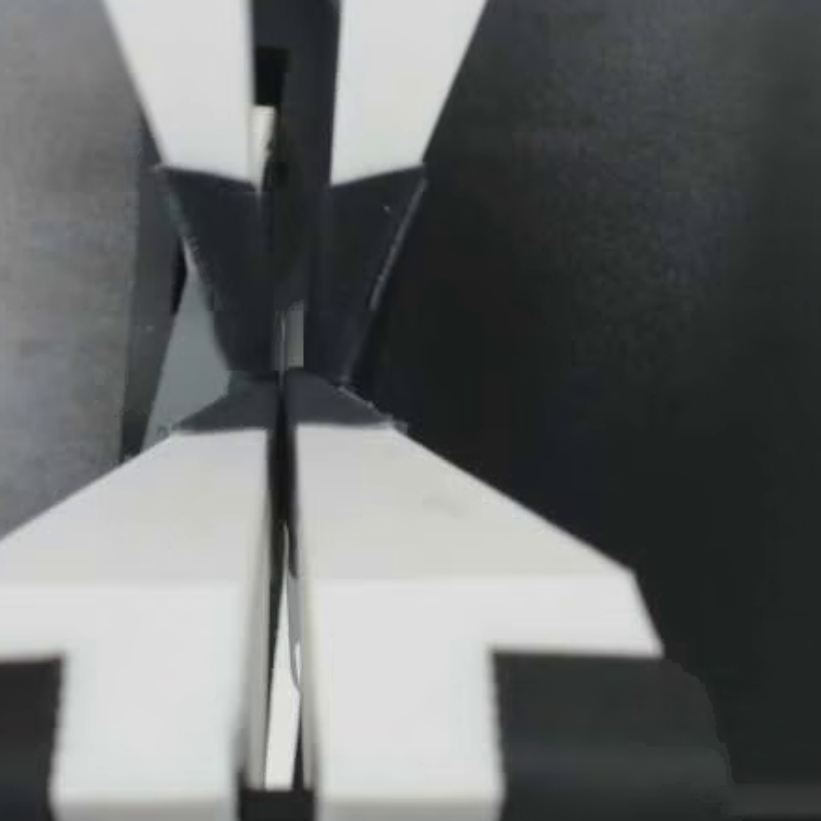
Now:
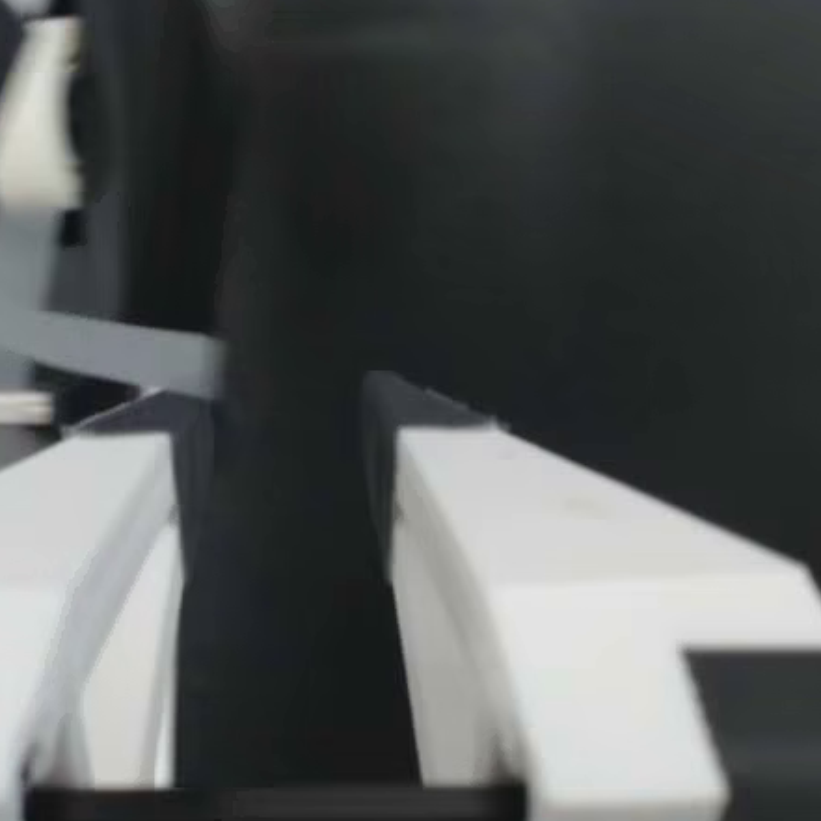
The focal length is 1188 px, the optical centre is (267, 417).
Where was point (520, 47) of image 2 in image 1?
[703, 179]
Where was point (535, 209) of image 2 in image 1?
[698, 339]
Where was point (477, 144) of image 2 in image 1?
[649, 268]
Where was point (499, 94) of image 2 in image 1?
[677, 222]
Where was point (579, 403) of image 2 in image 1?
[720, 533]
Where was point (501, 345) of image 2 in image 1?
[650, 467]
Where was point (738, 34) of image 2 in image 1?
out of view
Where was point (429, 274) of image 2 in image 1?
[587, 389]
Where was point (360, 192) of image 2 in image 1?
[529, 300]
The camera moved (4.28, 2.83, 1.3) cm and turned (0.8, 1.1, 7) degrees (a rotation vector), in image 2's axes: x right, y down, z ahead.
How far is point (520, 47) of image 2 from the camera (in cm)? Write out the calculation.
Match in image 1: (703, 179)
Lens distortion: small
With the camera's turn undone = (703, 179) rotated by (-0.8, -1.1, -7) degrees = (645, 148)
Disparity in x = 645 − 520 = 125 px
Pixels from centre = 645 − 267 = 378 px
Depth = (focal length × move right − pixels from centre × move ahead) / disparity = (1188 × 4.28 − 378 × 1.3) / 125 = (5084.64 − 491.4) / 125 = 4593.24 / 125 = 36.7 cm
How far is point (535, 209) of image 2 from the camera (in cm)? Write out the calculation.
Match in image 1: (698, 339)
Lens distortion: small
With the camera's turn undone = (698, 339) rotated by (-0.8, -1.1, -7) degrees = (660, 306)
Disparity in x = 660 − 535 = 125 px
Pixels from centre = 660 − 267 = 393 px
Depth = (focal length × move right − pixels from centre × move ahead) / disparity = (1188 × 4.28 − 393 × 1.3) / 125 = (5084.64 − 510.9) / 125 = 4573.74 / 125 = 36.6 cm
